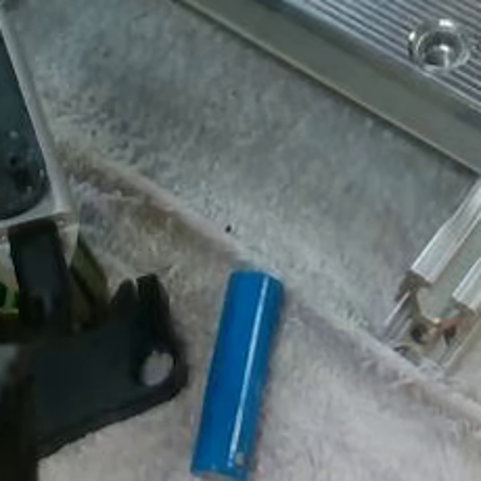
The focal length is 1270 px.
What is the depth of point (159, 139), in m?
0.46
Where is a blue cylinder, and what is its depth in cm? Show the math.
Position in the image: (252, 312)
Opposite edges: (219, 477), (257, 272)
Span in pixels = √((257 - 219)² + (477 - 272)²) = 208 px
Real span ≈ 6.4 cm
Depth = focal length · real span / span in pixels = 1270 · 6.4 / 208 = 39.1 cm
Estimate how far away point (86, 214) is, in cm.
44.6
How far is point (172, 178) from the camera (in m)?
0.45
